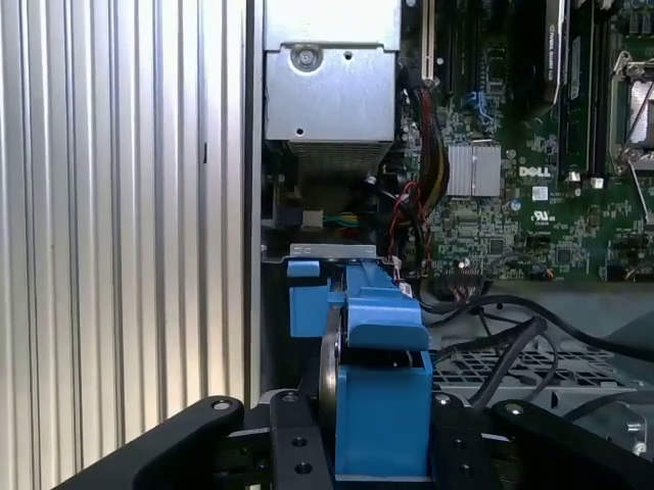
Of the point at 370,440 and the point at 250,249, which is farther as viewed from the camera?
the point at 250,249

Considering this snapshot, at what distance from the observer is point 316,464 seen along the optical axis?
79 millimetres

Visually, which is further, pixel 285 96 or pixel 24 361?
pixel 24 361

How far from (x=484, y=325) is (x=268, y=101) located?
25.3 centimetres

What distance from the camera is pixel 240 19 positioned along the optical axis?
1.174 feet

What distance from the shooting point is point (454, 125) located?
1.106 ft

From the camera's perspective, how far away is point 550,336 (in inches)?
13.78

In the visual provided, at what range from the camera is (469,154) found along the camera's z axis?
0.33 m

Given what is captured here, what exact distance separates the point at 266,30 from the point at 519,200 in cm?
25.1

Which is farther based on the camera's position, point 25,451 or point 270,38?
point 25,451

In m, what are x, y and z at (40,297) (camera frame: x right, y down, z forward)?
(-0.254, 0.042, 0.356)

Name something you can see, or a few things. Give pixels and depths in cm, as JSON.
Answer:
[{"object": "blue clip", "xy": [305, 295], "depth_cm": 20.7}, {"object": "disk", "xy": [380, 378], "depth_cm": 10.1}]

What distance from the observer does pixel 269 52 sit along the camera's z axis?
192 mm

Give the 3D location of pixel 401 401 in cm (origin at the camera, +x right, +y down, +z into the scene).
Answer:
(1.8, 3.7, 9.9)

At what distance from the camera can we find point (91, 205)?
357 mm

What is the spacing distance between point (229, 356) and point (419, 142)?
0.25 m

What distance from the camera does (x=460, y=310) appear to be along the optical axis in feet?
1.10

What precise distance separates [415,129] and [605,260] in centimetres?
20.0
